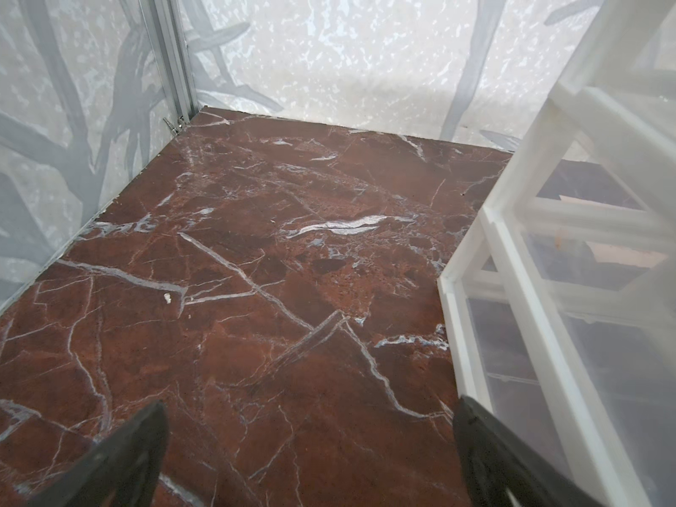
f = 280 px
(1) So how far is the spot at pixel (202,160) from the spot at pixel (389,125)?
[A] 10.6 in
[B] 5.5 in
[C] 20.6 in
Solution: [A]
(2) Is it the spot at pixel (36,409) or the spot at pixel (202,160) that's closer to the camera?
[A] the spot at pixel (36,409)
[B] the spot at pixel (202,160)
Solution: [A]
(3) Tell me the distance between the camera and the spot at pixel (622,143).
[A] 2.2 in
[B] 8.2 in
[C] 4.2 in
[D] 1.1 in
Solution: [C]
